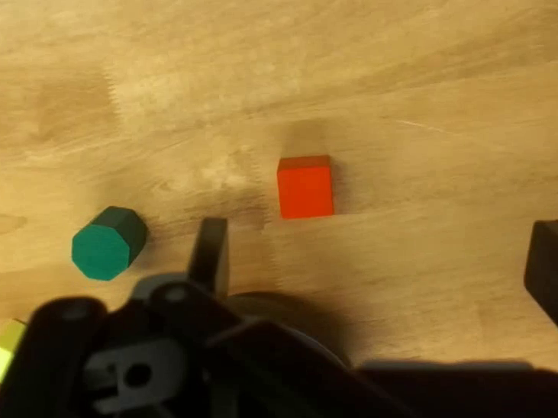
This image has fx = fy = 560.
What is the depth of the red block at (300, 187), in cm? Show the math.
Actual size ~ 3.2 cm
Edge pixels: (278, 189), (330, 185)
Size in pixels = sqrt((330 - 278)**2 + (189 - 185)**2) = 52 px
Distance from the camera = focal length * actual size / size in pixels = 560 * 3.2 / 52 = 34.5 cm
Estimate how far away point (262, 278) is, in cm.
39.1
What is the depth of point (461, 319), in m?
0.387
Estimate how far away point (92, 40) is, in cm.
35.5
